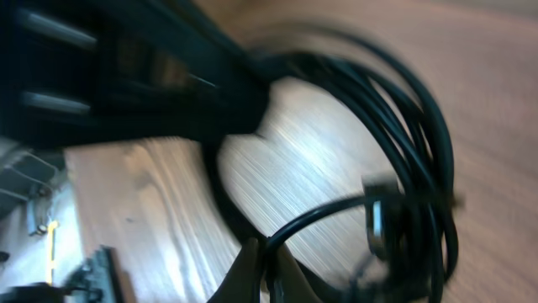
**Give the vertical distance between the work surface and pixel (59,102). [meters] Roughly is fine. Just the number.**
0.33

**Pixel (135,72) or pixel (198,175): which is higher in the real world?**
pixel (135,72)

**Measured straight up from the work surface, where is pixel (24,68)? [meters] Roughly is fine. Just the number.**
0.34

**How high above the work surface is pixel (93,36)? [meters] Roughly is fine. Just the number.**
0.33

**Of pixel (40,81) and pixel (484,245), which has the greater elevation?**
pixel (40,81)

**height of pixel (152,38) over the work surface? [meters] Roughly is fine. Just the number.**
0.33

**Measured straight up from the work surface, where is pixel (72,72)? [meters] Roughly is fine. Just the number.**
0.33

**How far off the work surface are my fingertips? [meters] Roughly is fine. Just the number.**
0.27

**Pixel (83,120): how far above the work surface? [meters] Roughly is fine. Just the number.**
0.32

